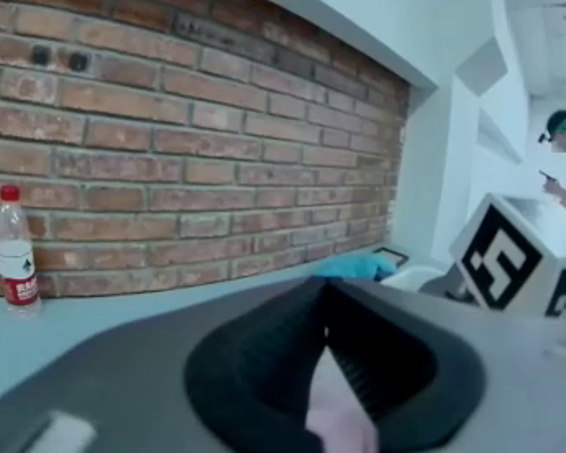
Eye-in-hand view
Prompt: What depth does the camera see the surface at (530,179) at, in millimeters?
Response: 3234

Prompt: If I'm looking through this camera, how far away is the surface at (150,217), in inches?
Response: 19.2

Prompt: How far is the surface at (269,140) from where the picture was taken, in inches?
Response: 22.6

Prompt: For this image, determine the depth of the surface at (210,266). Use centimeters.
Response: 59.9

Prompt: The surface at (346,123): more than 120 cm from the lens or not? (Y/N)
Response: N

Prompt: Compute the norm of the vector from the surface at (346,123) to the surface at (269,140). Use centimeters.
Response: 28.6

